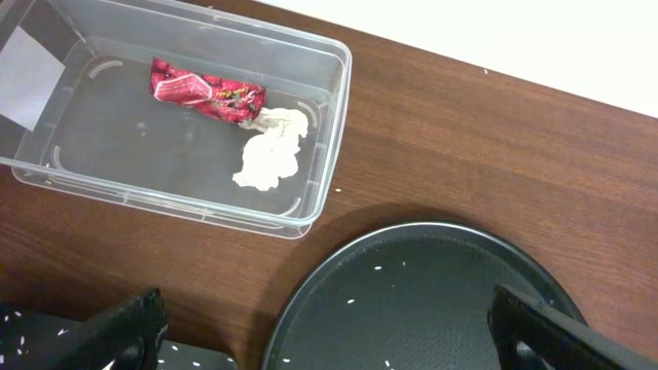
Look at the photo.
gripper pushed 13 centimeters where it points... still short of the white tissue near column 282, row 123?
yep
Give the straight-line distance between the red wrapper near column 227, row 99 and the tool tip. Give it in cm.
roughly 33.7 centimeters
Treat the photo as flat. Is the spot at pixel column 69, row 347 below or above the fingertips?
below
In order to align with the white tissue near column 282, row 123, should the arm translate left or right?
left
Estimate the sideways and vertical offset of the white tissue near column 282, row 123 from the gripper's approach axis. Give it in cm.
left by 5.4 centimeters, down by 3.0 centimeters
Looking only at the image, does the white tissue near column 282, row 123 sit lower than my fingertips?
nope
